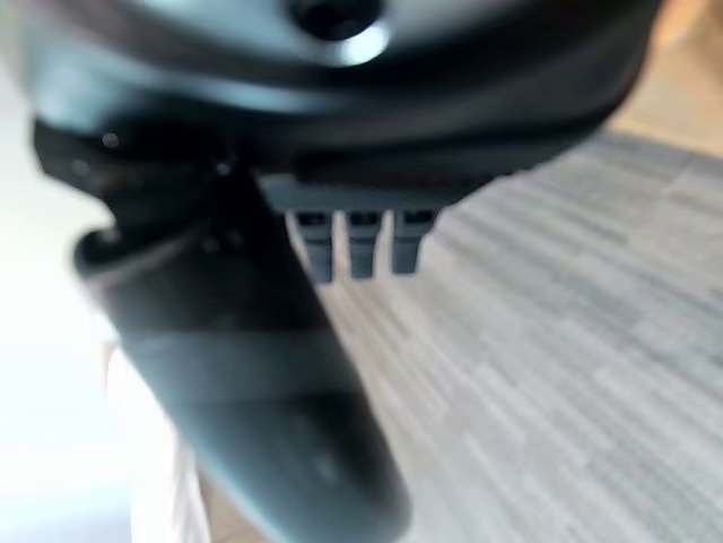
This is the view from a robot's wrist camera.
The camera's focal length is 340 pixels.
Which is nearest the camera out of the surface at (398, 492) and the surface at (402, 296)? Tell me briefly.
That's the surface at (398, 492).
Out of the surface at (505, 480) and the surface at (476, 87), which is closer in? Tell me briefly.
Pretty sure it's the surface at (476, 87).
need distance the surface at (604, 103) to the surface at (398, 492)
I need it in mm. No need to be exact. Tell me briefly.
I'd say 102 mm.
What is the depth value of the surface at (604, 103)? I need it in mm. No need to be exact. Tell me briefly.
Looks like 67 mm.
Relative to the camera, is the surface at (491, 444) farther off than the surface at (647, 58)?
Yes
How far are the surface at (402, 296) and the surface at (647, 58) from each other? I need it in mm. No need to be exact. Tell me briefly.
About 1074 mm apart.
